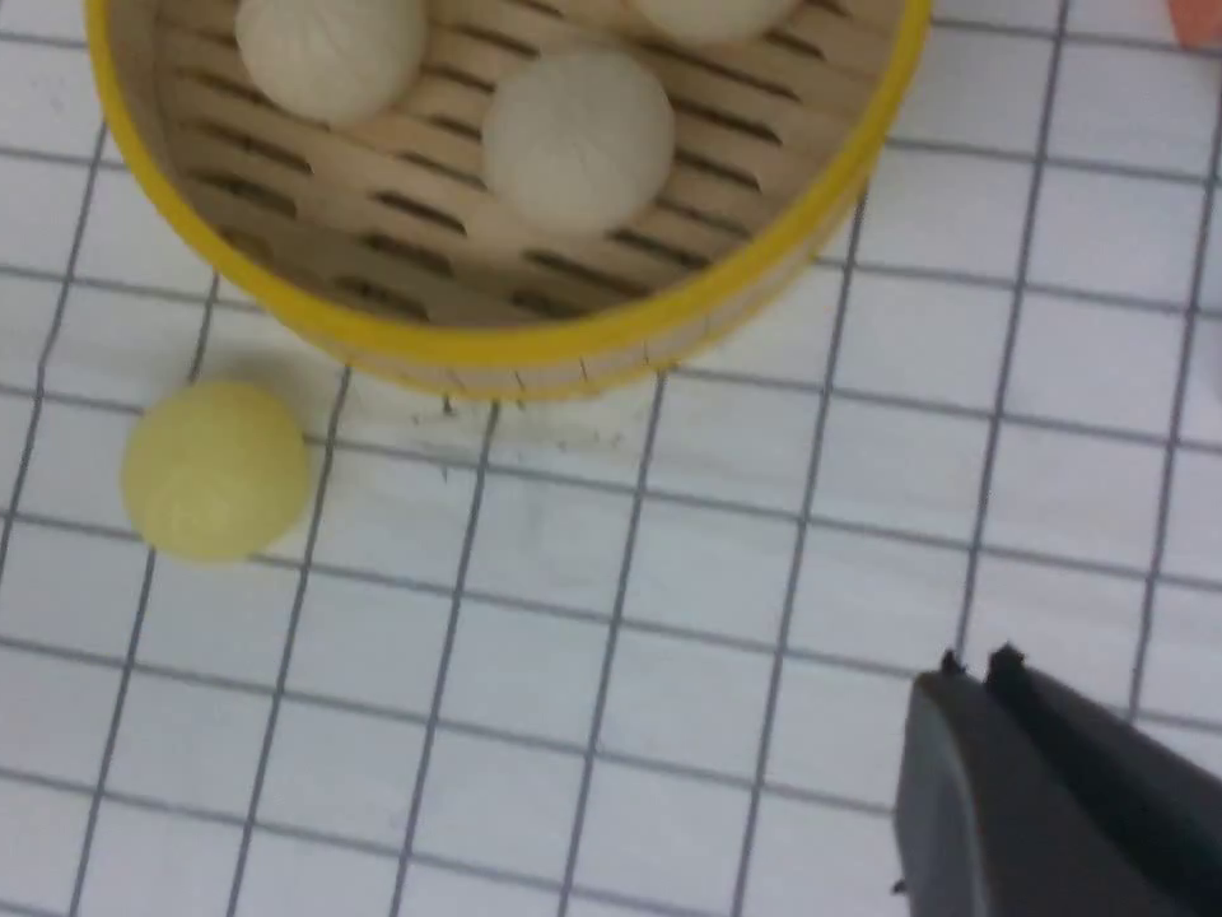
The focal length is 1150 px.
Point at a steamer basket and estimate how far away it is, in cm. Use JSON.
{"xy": [348, 220], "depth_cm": 33.0}
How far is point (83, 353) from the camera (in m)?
0.372
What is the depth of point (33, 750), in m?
0.359
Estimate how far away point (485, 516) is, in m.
0.346
